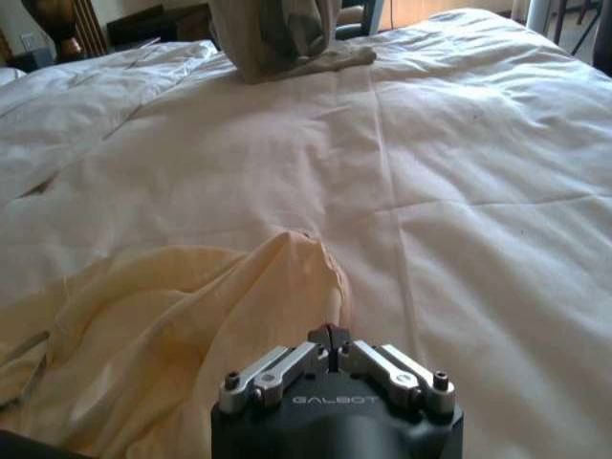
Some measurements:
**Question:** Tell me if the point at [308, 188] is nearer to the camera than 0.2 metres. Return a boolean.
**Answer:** False

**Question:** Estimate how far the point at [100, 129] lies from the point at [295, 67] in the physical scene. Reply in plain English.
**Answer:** Straight-line distance, the point at [295, 67] to the point at [100, 129]: 0.496 metres.

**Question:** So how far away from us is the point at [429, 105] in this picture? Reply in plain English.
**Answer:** Judging by eye, the point at [429, 105] is 0.536 metres from the camera.

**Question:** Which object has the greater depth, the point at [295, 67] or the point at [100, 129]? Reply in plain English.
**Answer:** Of the point at [295, 67] and the point at [100, 129], the one sitting further away is the point at [295, 67].

